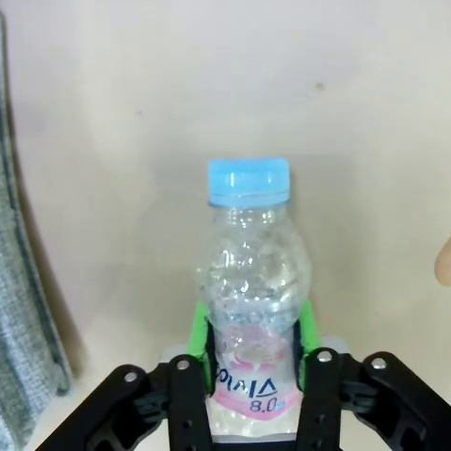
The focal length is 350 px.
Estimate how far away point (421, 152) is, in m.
0.143
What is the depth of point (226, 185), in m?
0.120
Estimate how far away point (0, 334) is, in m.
0.146
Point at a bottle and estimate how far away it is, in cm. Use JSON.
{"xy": [255, 267], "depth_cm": 11.9}
